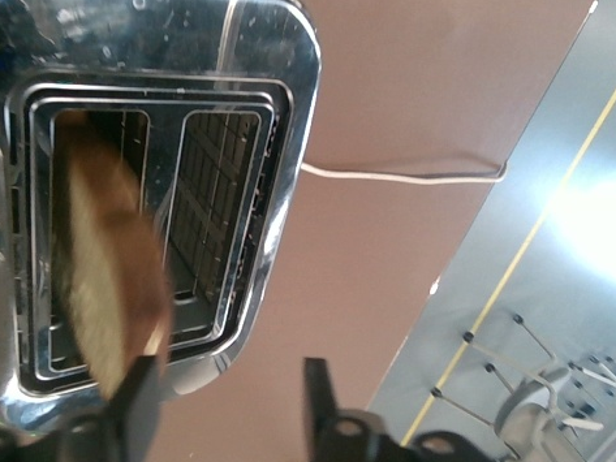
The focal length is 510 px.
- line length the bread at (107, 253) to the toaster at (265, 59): 10.3 cm
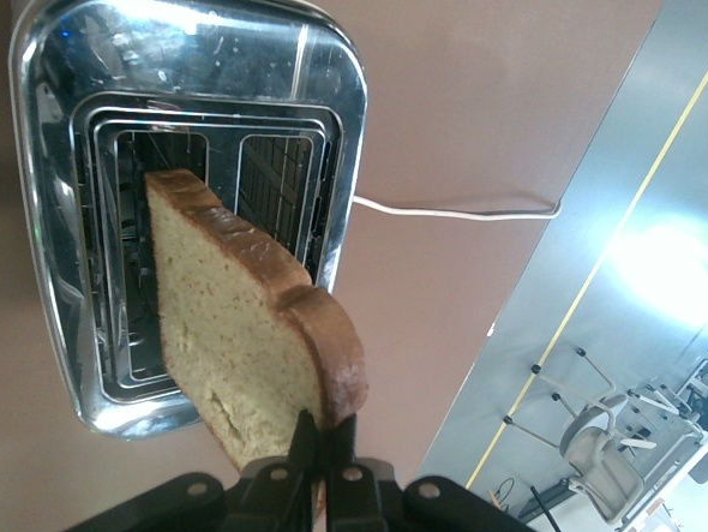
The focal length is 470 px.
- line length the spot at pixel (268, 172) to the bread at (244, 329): 12.8 cm
